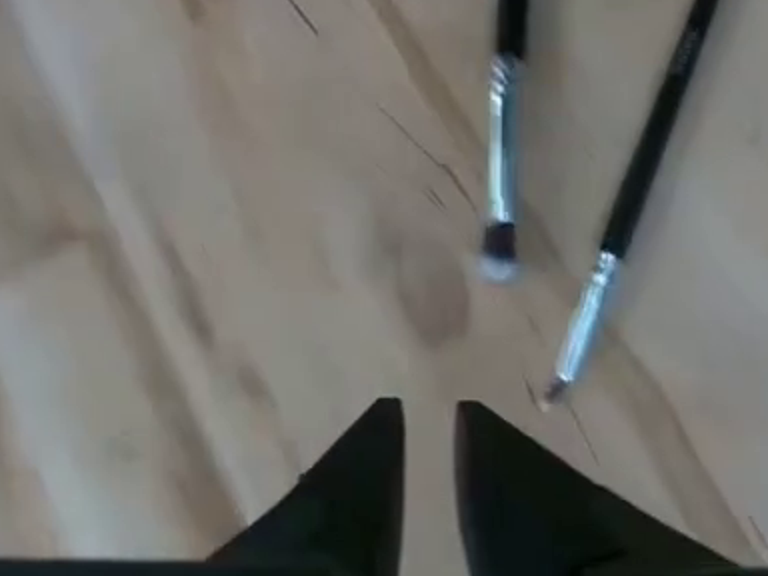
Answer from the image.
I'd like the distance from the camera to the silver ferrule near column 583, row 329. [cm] 14.9 centimetres.
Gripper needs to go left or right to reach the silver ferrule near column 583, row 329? Right.
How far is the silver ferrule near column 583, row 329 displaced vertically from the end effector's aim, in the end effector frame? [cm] Up: 0.3 centimetres.
